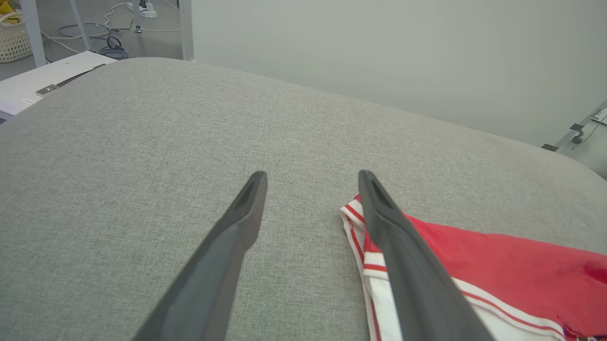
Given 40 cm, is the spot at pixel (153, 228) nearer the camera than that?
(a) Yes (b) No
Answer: (a) Yes
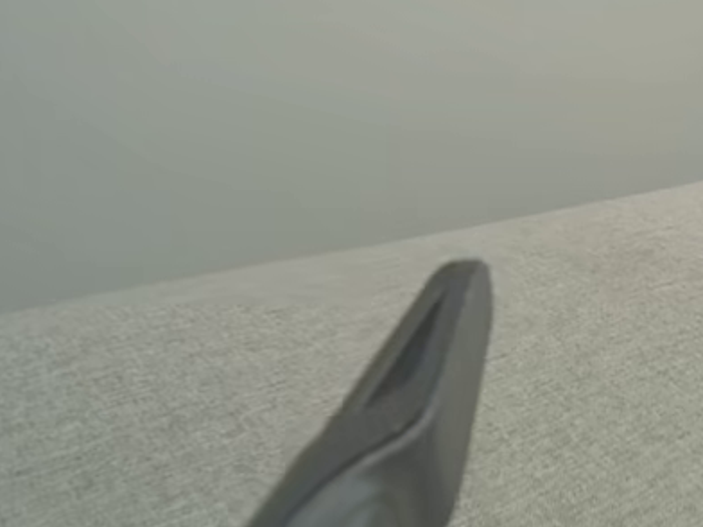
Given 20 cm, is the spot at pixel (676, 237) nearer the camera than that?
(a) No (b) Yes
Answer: (a) No
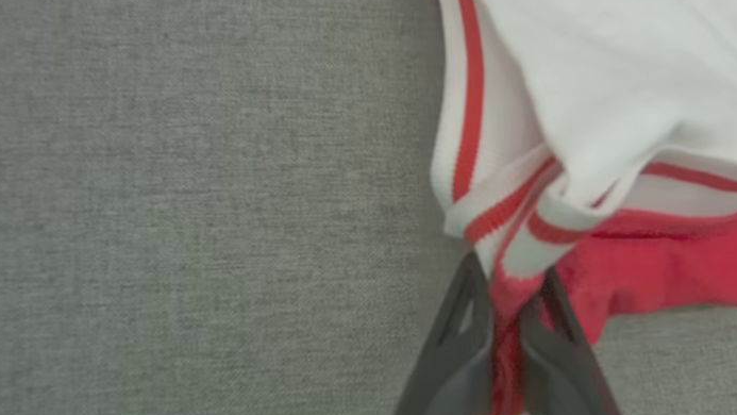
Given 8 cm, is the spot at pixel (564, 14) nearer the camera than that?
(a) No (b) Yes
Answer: (a) No
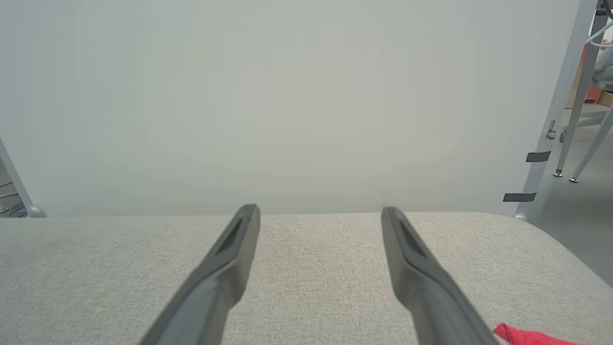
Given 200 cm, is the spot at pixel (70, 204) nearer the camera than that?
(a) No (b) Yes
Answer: (b) Yes
